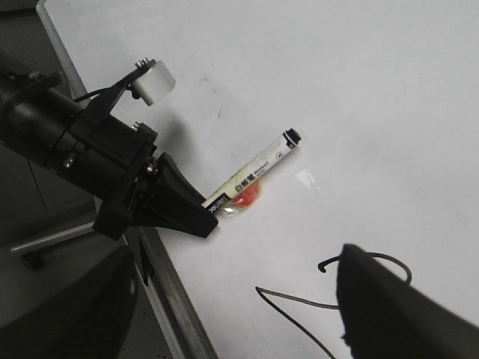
To grasp the marker at (x=283, y=145), the jaws have to slide right.
The marker at (x=283, y=145) sits 30.7cm from the camera.
